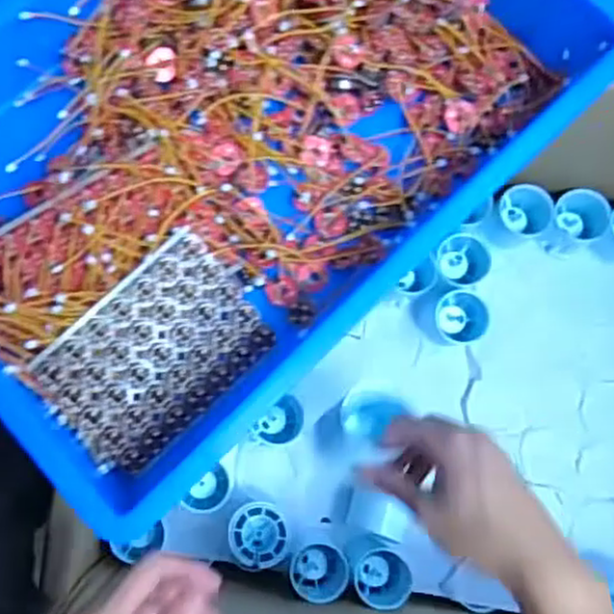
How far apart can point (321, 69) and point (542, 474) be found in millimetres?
443

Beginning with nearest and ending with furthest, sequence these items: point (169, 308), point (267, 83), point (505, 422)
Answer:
1. point (169, 308)
2. point (267, 83)
3. point (505, 422)

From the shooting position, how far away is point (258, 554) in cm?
61.9

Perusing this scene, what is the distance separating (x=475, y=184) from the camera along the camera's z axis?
0.436 metres

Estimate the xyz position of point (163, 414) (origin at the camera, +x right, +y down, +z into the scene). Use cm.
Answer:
(-9.3, 6.9, 44.4)

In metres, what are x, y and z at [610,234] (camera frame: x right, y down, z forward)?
(0.281, -0.068, 0.726)

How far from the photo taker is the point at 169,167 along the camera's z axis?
0.459 m

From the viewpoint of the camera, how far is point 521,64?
51.4 centimetres

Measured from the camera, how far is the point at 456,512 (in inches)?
16.71

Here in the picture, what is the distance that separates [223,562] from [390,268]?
0.356m

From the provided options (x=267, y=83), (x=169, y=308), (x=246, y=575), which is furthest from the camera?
(x=246, y=575)

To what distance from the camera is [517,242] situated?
724mm

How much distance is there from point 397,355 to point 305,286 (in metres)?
0.274

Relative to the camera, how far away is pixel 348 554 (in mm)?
657

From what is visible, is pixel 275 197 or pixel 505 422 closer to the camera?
pixel 275 197

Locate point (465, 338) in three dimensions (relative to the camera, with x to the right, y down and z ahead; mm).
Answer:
(149, 31, 721)

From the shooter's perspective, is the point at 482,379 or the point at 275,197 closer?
the point at 275,197

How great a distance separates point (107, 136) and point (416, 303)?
1.202ft

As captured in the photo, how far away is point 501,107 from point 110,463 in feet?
1.154

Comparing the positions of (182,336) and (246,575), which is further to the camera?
(246,575)

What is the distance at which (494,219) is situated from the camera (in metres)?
0.719

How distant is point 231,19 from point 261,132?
0.074 meters

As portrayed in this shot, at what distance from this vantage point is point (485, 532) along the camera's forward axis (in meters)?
0.413
